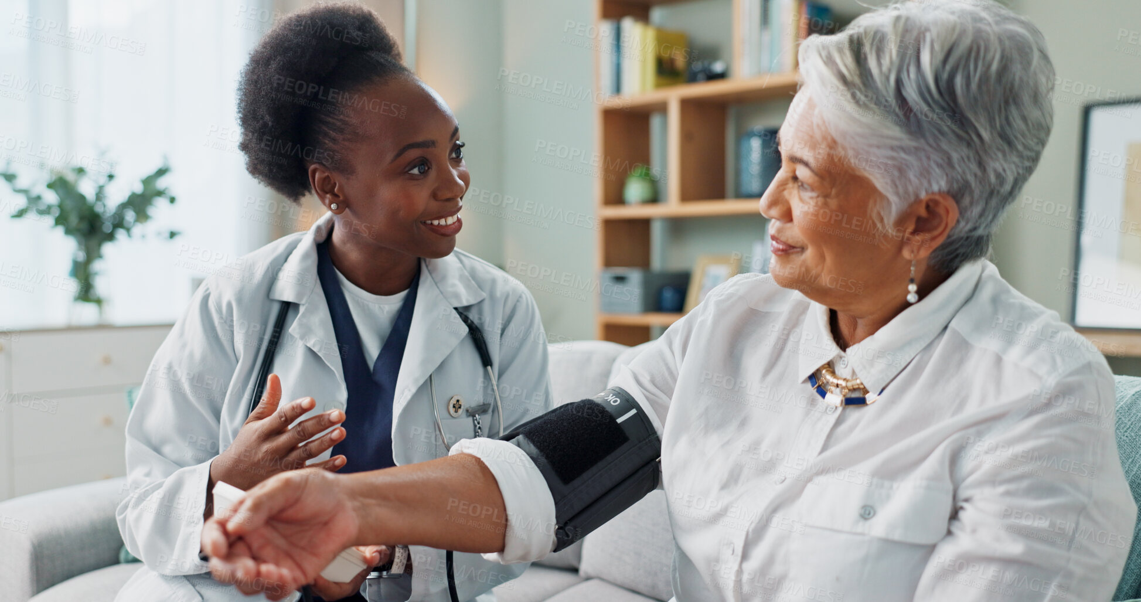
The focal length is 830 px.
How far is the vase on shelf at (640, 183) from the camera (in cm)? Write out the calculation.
Edge pixels: (639, 163), (639, 203)
True size ≈ 17.3 cm
Apparent size = 203 - 163 = 40 px
Depth = focal length × true size / apparent size = 830 × 17.3 / 40 = 359.0 cm
